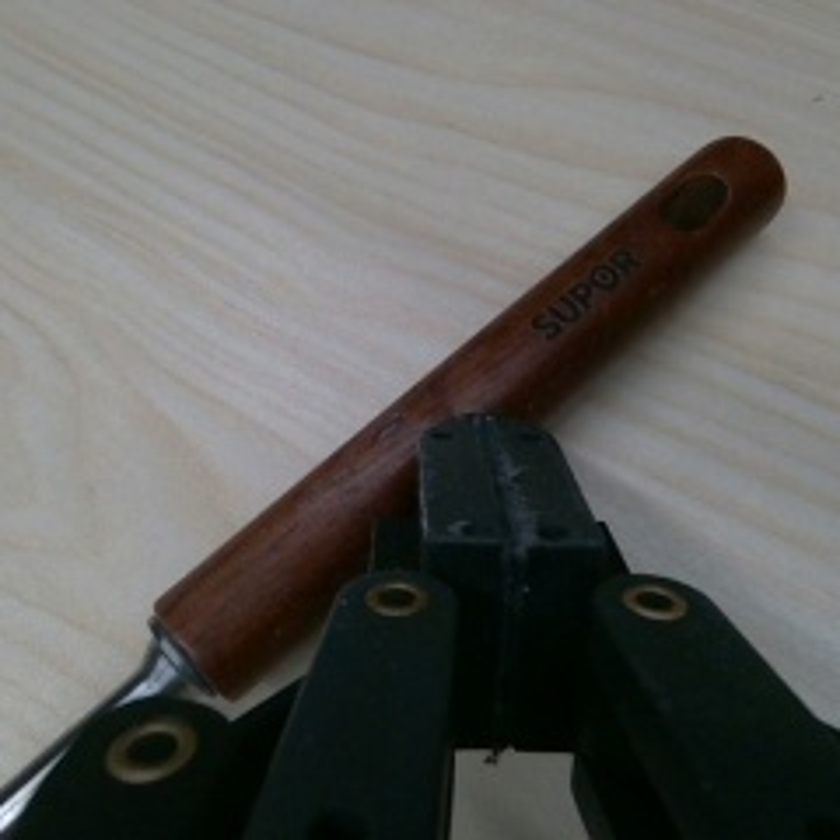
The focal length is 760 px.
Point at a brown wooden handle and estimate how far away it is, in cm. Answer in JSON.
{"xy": [253, 596], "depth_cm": 9.2}
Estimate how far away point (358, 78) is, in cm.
16.9
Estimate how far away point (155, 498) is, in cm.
12.7
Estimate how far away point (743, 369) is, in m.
0.13
